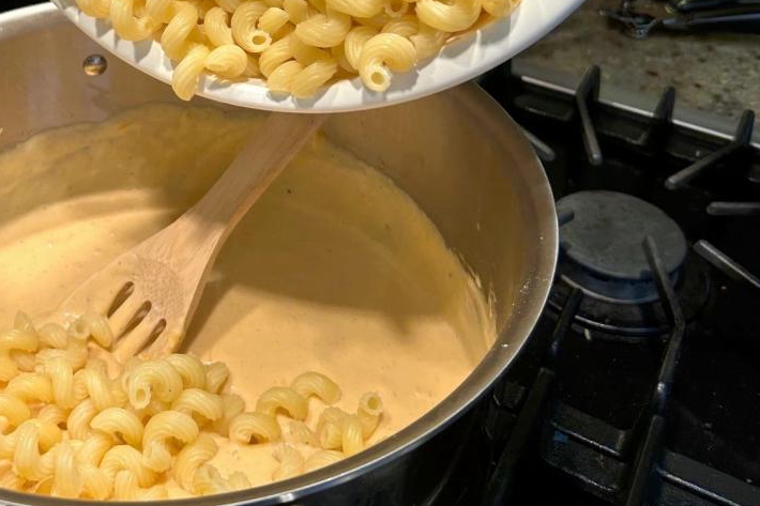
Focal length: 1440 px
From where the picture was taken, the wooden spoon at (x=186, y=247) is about sixty-three centimetres away.
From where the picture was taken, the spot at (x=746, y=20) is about seventy-five centimetres away.
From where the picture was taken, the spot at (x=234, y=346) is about sixty-four centimetres away.
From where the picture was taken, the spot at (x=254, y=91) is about fifty-three centimetres away.
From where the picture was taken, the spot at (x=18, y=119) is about seventy centimetres away.
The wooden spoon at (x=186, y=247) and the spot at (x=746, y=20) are thirty-three centimetres apart.
